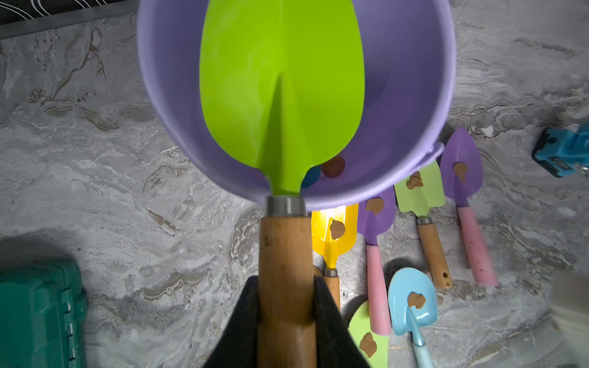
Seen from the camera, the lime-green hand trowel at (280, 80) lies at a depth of 95 mm.
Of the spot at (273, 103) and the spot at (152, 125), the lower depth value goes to the spot at (273, 103).
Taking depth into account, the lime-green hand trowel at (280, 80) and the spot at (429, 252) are 317 mm apart.
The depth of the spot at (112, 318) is 267 mm.
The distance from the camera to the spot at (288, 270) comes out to 73 mm.
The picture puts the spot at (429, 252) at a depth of 292 mm.
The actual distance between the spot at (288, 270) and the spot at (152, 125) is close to 307 mm.
